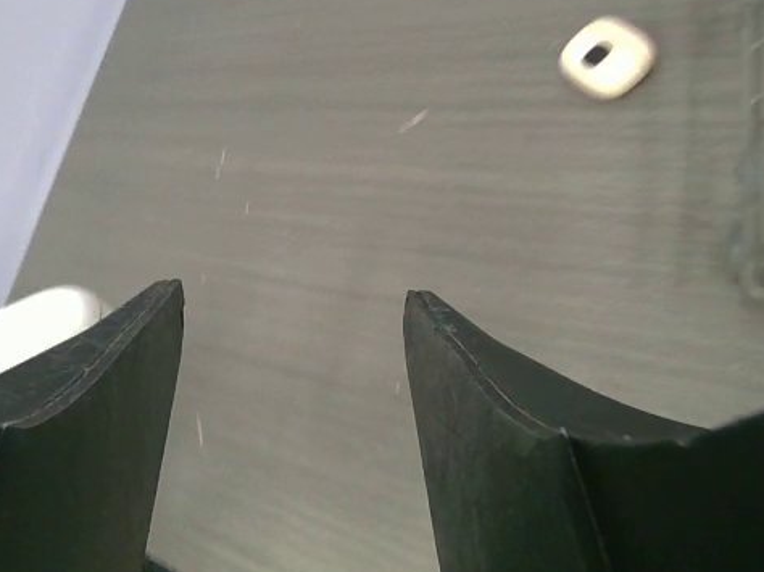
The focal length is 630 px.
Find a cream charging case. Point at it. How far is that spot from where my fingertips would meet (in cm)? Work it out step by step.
Where the fingertips would meet: pixel (290, 309), depth ≈ 14.9 cm
Cream charging case: pixel (610, 55), depth ≈ 40.1 cm
Forward = object depth - fingertip depth = 40.1 - 14.9 = 25.2 cm
Right of the fingertips ≈ 20.0 cm
Down from the fingertips ≈ -13.1 cm
Distance = sqrt(forward^2 + right^2 + down^2) = sqrt(25.2^2 + 20.0^2 + (-13.1)^2) = 34.7 cm
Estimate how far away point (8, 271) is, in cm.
75.7
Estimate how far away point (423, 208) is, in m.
0.46
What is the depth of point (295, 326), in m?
0.48
